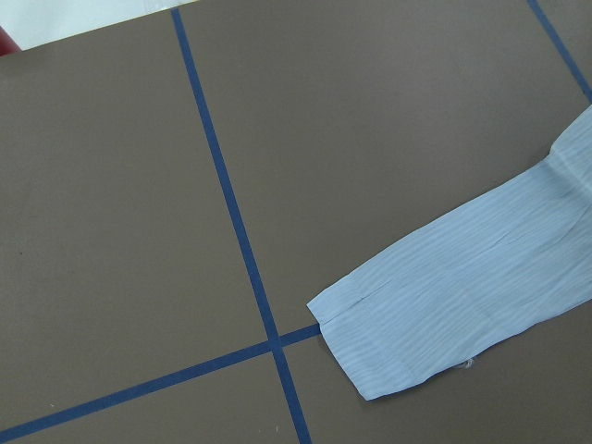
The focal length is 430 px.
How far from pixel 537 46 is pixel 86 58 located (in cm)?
50.8

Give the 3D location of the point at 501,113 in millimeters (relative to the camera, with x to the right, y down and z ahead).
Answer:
(218, -118, 456)

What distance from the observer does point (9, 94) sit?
1.544 feet

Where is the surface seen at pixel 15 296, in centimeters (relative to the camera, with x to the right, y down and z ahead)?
(-26.5, 6.8, 40.5)

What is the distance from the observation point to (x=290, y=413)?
1.218ft

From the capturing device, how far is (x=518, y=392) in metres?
0.373

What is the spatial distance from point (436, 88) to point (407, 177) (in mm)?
112

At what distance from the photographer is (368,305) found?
0.395 meters

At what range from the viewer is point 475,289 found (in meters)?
0.398

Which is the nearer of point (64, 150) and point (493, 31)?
point (64, 150)

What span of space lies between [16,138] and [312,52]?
332 mm

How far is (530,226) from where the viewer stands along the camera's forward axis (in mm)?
417

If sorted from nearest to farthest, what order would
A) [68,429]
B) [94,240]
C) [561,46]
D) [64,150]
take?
[68,429] < [94,240] < [64,150] < [561,46]

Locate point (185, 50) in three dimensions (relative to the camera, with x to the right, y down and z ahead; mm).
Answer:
(-125, -197, 486)

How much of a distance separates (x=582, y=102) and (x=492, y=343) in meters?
0.282

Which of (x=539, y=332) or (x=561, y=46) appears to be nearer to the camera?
(x=539, y=332)

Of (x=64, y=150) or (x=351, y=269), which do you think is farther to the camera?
(x=64, y=150)

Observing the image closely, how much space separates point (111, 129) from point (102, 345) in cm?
22.1

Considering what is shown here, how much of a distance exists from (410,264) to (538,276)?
4.71 inches

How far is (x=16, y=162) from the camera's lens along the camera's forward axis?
0.446 m

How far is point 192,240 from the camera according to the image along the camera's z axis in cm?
41.9

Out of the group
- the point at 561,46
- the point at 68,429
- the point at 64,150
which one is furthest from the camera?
the point at 561,46

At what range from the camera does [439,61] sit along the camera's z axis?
47.7cm
